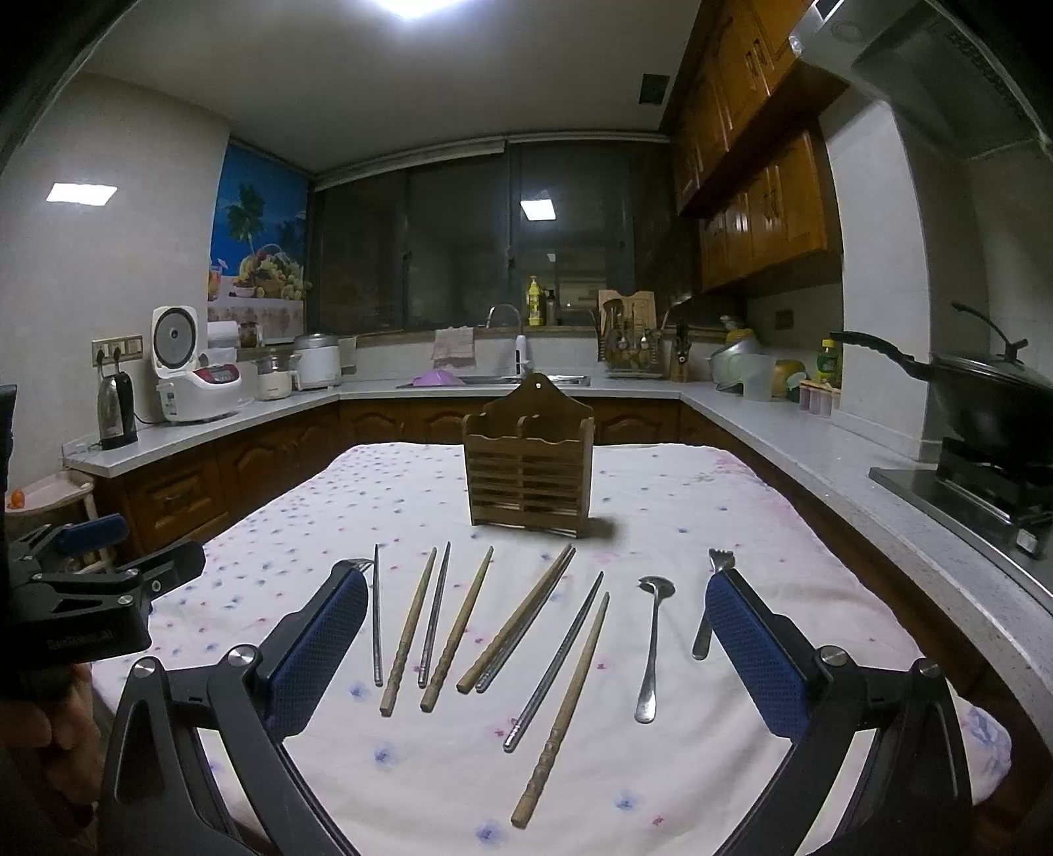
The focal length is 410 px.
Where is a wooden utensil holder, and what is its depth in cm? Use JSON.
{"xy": [528, 447], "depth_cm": 45.8}
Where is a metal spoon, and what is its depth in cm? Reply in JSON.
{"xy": [659, 587], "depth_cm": 35.6}
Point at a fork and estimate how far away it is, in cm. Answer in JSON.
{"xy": [722, 560], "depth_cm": 39.1}
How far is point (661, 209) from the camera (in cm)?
187.4
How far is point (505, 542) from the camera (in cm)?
45.8
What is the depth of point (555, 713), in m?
0.222
